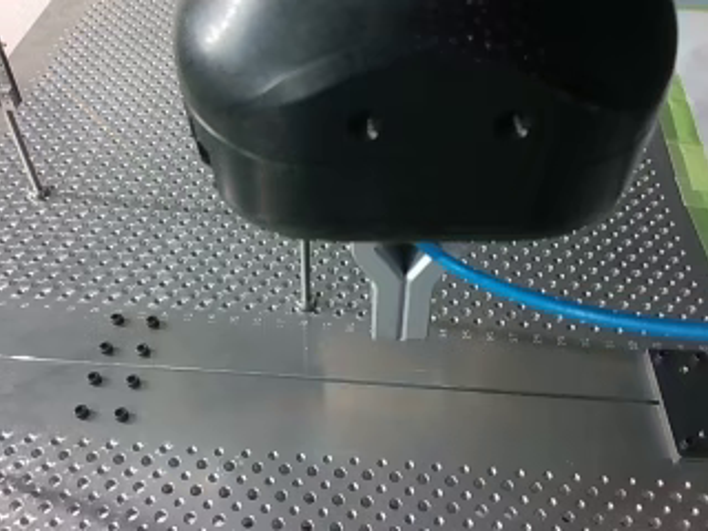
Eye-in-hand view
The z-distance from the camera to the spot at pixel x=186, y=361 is 0.55 m.
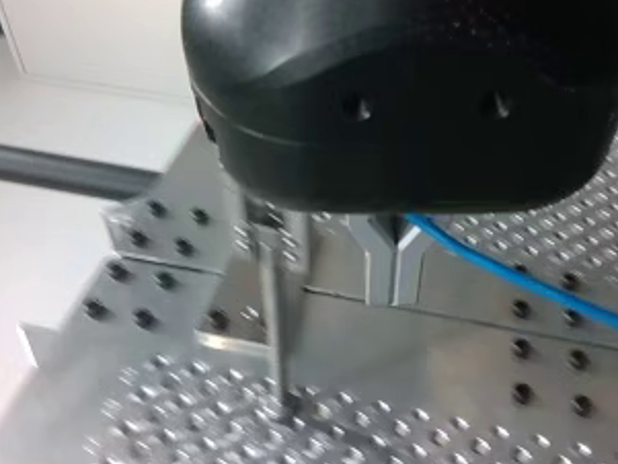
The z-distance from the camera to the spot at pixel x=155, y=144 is 1.64 m.
